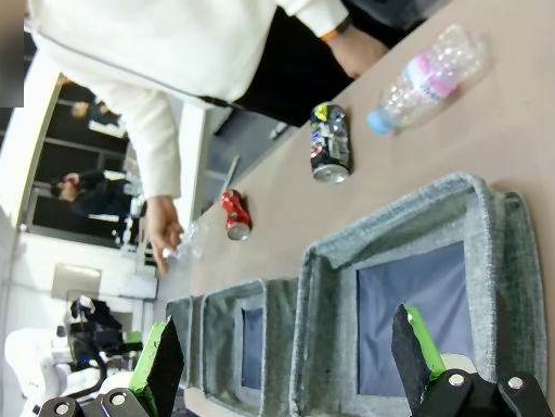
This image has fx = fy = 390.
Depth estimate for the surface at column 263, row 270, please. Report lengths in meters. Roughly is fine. Approximately 0.76 meters.
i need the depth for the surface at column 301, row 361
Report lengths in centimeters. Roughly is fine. Approximately 46 centimeters.
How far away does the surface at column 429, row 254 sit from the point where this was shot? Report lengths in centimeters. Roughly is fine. Approximately 39 centimeters.
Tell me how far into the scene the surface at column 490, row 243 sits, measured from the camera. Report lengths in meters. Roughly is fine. Approximately 0.26 meters.
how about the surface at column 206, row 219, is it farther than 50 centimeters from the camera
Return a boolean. True
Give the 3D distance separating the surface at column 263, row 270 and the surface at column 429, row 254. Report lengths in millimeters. Approximately 422 millimeters.
